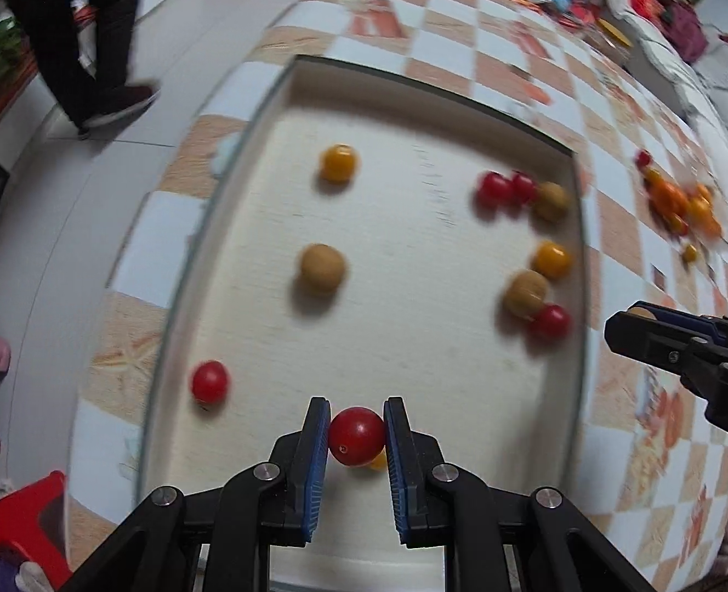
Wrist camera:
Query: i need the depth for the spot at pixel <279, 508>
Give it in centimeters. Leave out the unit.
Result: 6.2
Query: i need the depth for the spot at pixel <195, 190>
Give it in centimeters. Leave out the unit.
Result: 17.5
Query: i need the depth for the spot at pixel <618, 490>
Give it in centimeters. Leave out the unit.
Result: 17.1
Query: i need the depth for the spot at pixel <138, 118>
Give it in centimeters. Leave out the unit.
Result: 81.2
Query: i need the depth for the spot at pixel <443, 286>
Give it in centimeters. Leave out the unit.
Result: 18.3
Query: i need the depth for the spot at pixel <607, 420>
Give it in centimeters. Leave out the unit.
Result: 18.4
